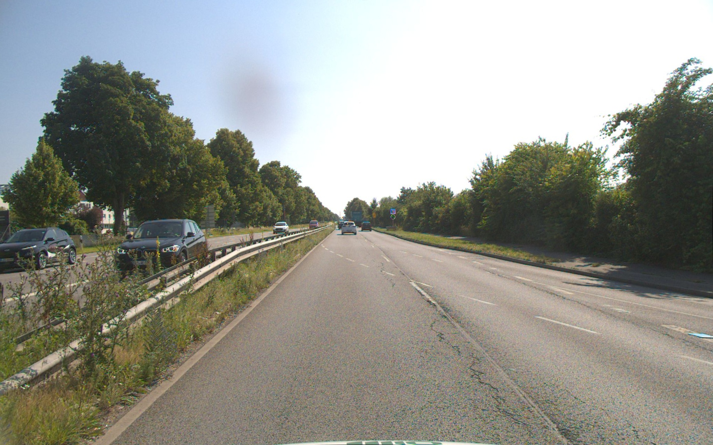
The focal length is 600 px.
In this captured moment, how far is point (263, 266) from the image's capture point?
1568cm

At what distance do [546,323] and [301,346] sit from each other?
4.12 metres

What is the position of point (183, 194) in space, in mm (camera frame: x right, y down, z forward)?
(-21410, -2812, 71715)

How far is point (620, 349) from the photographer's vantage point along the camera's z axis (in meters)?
7.61

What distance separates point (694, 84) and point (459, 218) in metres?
39.3

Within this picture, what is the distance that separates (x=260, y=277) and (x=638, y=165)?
50.1ft

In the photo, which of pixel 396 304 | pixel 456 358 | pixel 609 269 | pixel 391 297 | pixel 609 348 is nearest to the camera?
pixel 456 358

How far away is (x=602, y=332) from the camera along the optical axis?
8.78 meters

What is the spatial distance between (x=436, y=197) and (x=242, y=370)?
68442 mm

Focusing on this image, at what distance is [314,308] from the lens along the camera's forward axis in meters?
10.5

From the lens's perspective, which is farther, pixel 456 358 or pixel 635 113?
pixel 635 113

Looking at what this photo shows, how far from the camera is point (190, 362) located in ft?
20.9

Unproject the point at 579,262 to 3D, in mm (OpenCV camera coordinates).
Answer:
(8297, 1600, 22944)

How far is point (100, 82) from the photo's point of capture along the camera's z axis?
57283 millimetres

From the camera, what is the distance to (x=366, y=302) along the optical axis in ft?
37.7

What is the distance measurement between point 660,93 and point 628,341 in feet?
49.4

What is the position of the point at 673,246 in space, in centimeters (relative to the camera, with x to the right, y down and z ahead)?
(1097, 93, 2116)

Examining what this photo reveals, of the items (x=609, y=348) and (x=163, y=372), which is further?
(x=609, y=348)

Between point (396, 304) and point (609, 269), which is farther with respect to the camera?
point (609, 269)

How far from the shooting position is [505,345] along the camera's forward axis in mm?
7631

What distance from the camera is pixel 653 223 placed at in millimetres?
21459

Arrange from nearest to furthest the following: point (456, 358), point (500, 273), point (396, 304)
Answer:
1. point (456, 358)
2. point (396, 304)
3. point (500, 273)

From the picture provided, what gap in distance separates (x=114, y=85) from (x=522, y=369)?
56.9 metres
